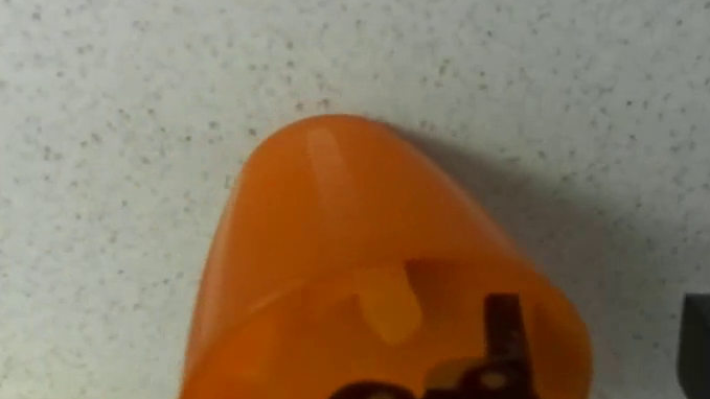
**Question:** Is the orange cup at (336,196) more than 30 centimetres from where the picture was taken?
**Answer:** No.

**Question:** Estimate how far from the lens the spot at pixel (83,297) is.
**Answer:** 23.4 centimetres.

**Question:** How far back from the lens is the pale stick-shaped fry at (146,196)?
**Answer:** Pale stick-shaped fry not found.

